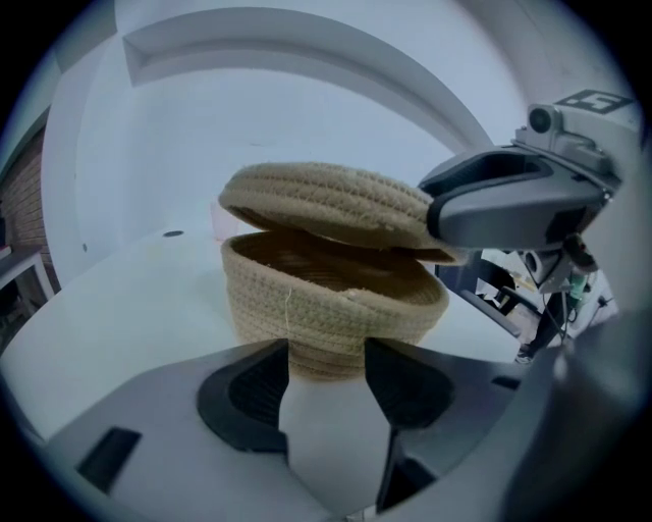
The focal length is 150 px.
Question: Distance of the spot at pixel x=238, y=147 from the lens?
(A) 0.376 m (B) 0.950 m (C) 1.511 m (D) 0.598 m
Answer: A

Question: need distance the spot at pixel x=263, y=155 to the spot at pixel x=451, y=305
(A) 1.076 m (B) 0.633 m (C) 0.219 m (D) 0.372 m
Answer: B

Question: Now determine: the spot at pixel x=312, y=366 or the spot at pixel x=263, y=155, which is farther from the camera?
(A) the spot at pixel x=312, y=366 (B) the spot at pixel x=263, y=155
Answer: B

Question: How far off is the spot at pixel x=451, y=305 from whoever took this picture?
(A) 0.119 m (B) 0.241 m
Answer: B

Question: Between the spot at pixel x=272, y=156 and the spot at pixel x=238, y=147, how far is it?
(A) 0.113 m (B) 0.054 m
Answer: A

